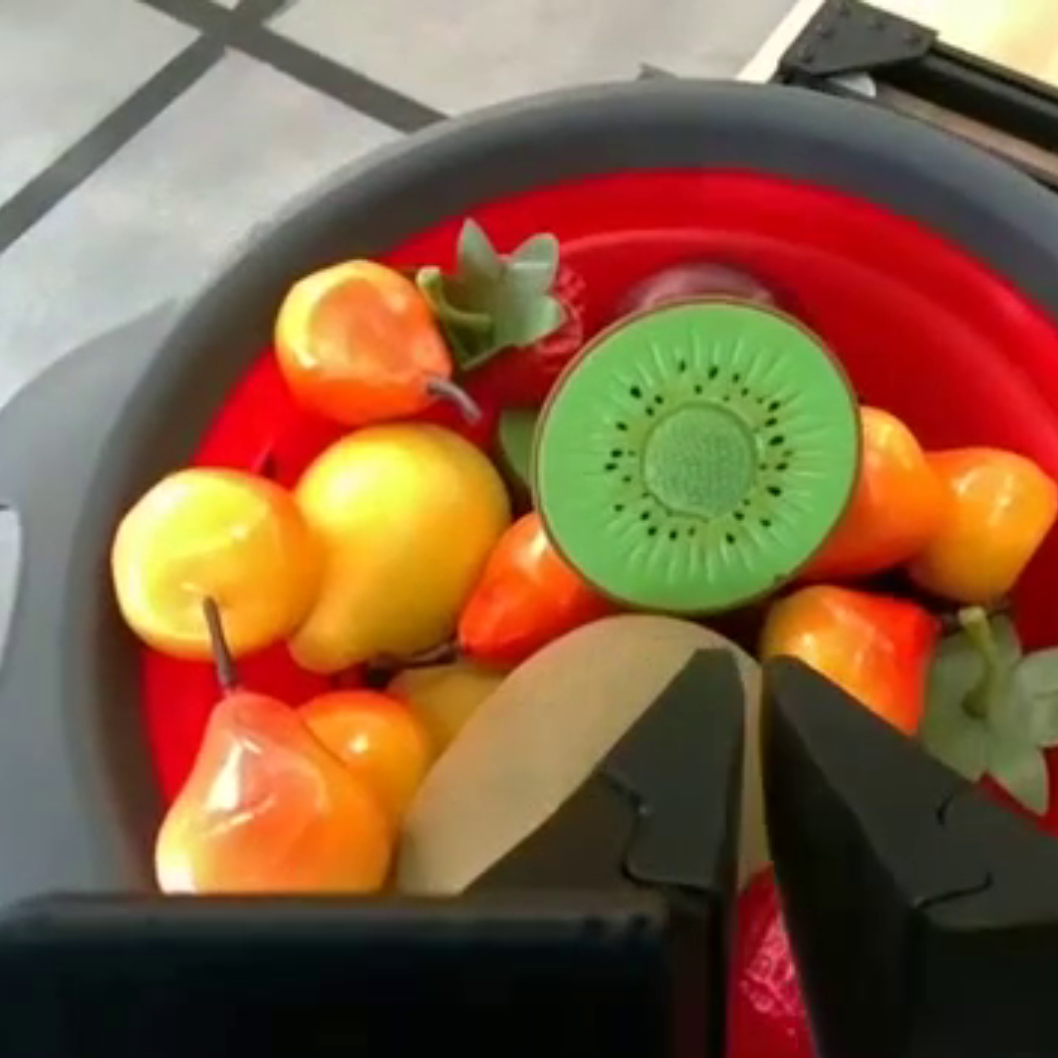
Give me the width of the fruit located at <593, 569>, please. 5.1 cm.
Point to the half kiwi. <694, 458>
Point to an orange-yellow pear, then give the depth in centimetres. <261, 808>, 12.8 cm
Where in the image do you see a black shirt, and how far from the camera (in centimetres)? Not in frame.
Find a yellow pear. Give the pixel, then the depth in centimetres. <393, 539>, 17.1 cm
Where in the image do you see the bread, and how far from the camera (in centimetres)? Not in frame.
